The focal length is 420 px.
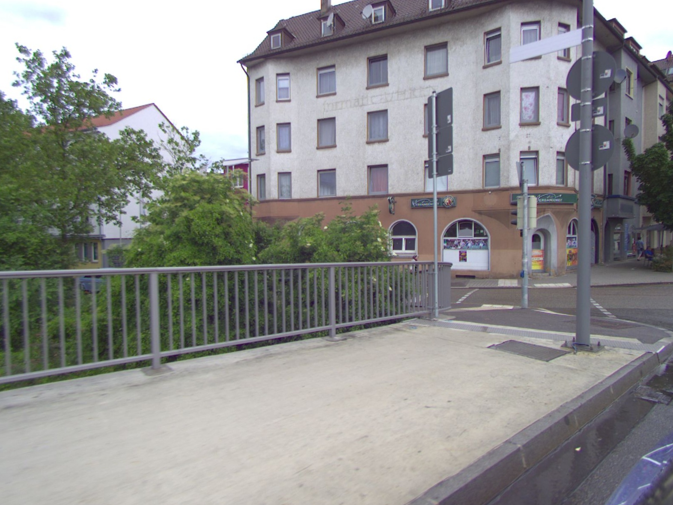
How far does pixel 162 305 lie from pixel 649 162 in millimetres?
25430

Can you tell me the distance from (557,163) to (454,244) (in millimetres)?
6344

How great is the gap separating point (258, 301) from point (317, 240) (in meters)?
2.92

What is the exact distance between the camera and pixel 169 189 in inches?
467

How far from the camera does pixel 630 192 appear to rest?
2883cm

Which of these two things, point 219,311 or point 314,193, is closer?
point 219,311

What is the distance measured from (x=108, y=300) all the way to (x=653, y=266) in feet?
89.1

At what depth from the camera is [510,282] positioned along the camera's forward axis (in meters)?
20.8

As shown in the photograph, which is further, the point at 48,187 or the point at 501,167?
the point at 501,167

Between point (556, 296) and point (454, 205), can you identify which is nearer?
point (556, 296)

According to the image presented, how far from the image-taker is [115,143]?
21.9m

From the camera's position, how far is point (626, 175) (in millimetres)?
28071

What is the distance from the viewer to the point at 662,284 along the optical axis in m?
18.0

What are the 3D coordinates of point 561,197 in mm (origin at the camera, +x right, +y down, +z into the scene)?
(11189, -2655, 21829)

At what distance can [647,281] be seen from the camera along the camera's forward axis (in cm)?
1964

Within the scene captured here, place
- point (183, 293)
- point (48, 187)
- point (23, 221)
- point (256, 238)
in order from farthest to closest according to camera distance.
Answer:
point (48, 187) → point (23, 221) → point (256, 238) → point (183, 293)

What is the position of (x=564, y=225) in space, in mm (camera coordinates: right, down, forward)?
(11928, -1355, 23017)

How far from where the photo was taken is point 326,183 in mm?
27453

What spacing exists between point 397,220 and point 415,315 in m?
19.7

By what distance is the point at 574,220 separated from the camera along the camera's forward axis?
24.7 metres

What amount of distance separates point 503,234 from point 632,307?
453 inches

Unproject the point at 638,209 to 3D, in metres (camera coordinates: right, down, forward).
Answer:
(22.36, -3.11, 32.73)

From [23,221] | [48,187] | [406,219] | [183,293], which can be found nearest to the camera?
[183,293]
